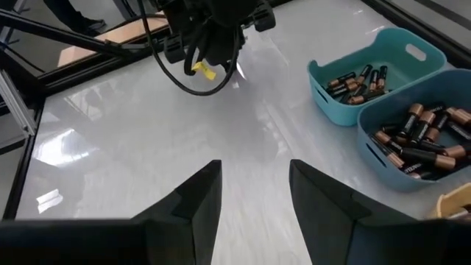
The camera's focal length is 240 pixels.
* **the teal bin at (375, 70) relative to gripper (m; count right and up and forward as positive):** [0.205, 0.015, 0.278]
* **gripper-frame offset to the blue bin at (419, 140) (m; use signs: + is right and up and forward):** [0.205, -0.052, 0.159]
